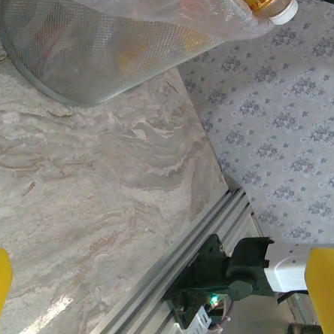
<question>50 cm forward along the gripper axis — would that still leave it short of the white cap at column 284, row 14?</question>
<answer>no</answer>
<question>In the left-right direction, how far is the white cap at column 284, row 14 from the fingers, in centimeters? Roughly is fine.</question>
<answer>13 cm to the right</answer>
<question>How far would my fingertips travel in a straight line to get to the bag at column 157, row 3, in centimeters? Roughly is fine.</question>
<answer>24 cm</answer>
